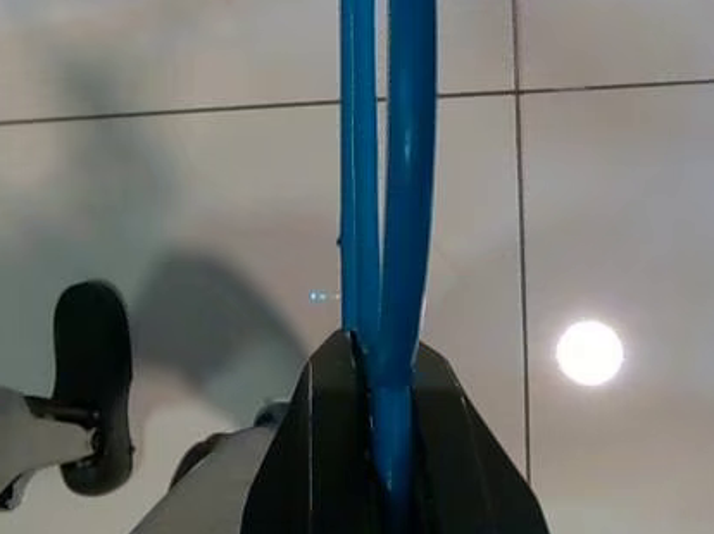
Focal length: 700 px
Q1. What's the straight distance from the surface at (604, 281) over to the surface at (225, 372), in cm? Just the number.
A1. 33.3

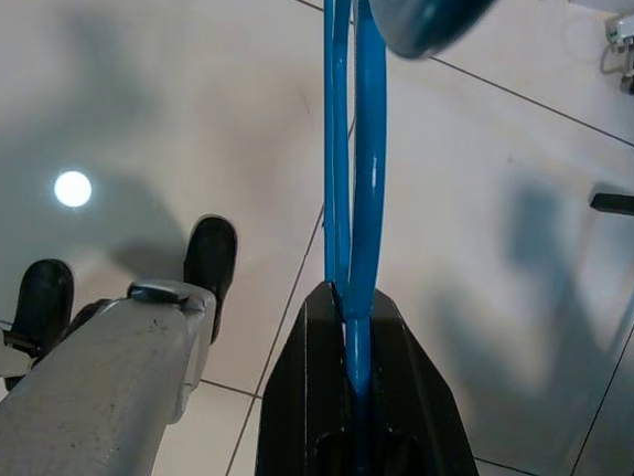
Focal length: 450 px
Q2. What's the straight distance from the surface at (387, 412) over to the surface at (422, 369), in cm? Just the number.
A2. 1.2

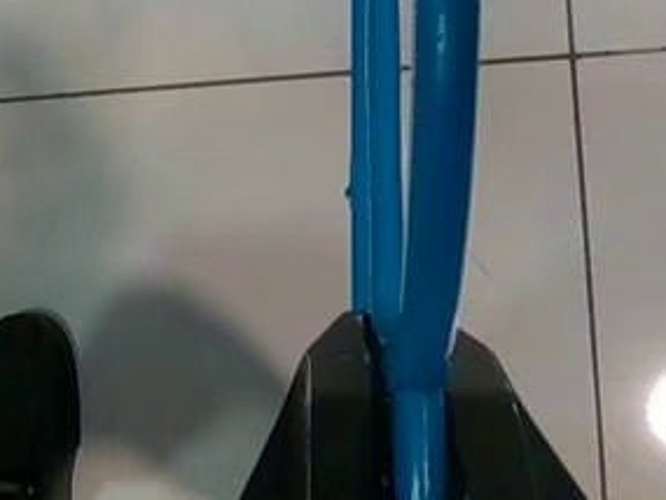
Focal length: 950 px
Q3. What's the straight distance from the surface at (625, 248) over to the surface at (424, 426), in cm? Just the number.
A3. 55.2

